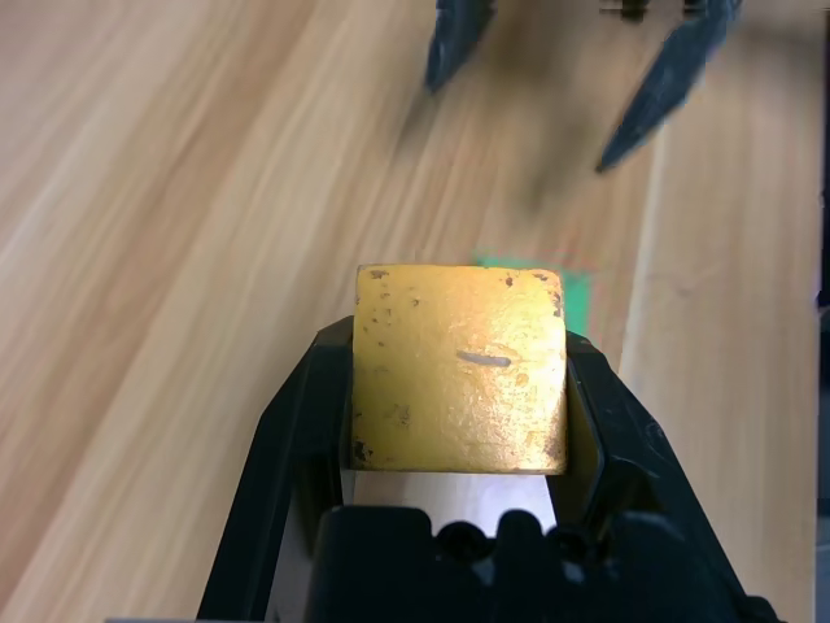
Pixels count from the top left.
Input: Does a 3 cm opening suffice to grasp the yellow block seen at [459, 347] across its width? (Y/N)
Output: N
